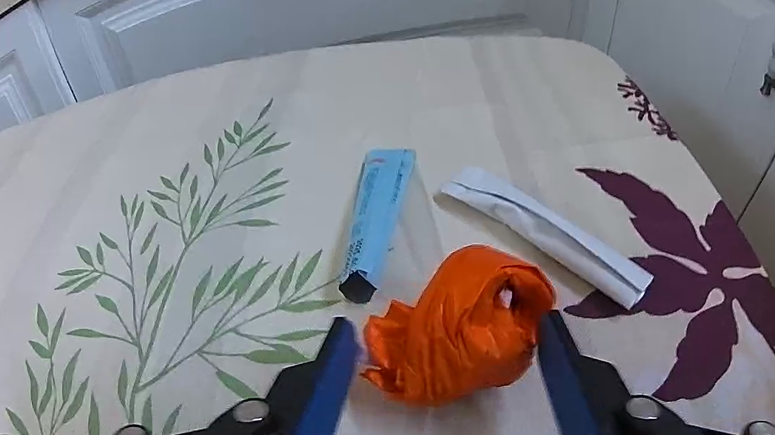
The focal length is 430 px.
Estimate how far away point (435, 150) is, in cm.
21.2
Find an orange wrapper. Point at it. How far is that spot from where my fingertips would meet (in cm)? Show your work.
Where the fingertips would meet: at (444, 332), depth ≈ 13.1 cm
Orange wrapper: at (461, 342), depth ≈ 10.6 cm
Forward = object depth - fingertip depth = 10.6 - 13.1 = -2.5 cm
Right of the fingertips ≈ 0.4 cm
Down from the fingertips ≈ -0.4 cm
Straight-line distance = √(forward² + right² + down²) = √((-2.5)² + 0.4² + (-0.4)²) = 2.6 cm
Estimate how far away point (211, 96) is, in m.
0.263
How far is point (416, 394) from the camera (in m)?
0.111
